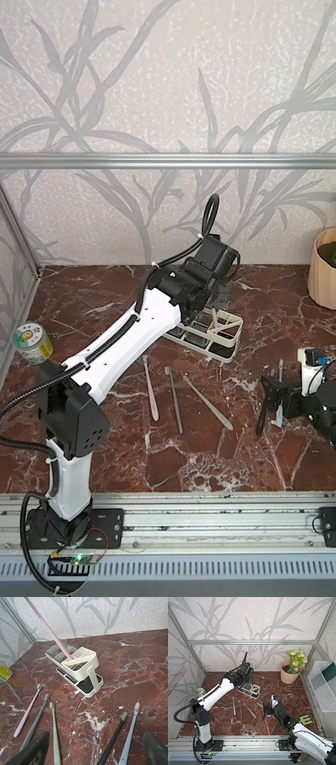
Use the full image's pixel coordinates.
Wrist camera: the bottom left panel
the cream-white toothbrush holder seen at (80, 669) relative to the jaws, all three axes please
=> Left by 38 mm, up by 9 mm, forward by 155 mm
